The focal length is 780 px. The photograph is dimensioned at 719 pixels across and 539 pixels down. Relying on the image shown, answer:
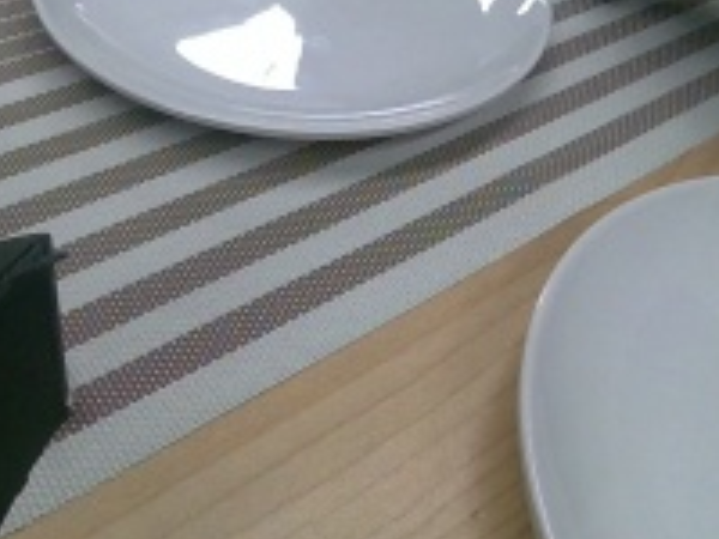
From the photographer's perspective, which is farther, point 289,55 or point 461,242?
point 289,55

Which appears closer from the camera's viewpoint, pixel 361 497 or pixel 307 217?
pixel 361 497

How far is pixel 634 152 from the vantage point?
281 millimetres

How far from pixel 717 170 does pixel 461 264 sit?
11.2 centimetres

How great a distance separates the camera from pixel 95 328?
203 millimetres

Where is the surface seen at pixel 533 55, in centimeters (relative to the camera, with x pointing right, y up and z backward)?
(6.2, 7.7, -28.0)

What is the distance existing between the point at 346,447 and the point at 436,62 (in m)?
0.160

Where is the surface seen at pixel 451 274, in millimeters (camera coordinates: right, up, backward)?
(26, -1, -232)

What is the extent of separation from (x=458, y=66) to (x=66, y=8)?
0.144 meters

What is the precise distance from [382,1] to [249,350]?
17.6cm

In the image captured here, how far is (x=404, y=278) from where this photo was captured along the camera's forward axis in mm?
229

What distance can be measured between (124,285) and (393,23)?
160 mm

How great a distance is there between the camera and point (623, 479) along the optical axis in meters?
0.190

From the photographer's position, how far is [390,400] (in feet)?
0.664

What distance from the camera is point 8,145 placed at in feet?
0.788

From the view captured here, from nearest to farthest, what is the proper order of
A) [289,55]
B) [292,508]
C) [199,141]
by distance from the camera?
1. [292,508]
2. [199,141]
3. [289,55]

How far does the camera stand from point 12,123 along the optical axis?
24.7cm

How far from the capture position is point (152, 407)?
0.626 feet

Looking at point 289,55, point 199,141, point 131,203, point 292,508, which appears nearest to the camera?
point 292,508

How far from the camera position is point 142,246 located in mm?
223

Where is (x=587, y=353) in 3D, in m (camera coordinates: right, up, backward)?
(0.057, -0.021, -0.202)

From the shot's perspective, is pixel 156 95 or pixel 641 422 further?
pixel 156 95
